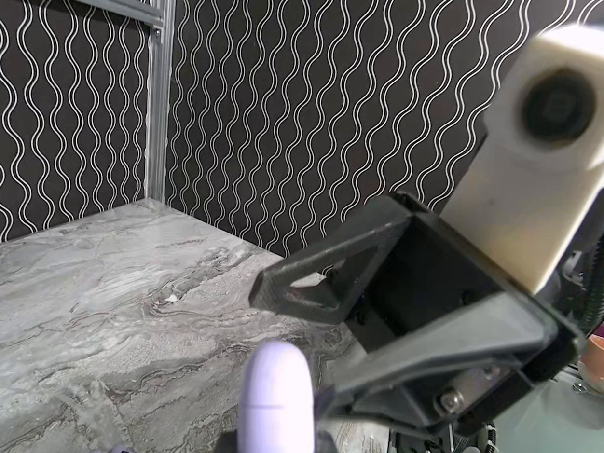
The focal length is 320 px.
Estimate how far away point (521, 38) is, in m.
0.522
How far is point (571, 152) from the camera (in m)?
0.099
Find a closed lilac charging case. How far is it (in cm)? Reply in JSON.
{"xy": [277, 433], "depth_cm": 7.8}
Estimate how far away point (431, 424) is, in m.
0.135
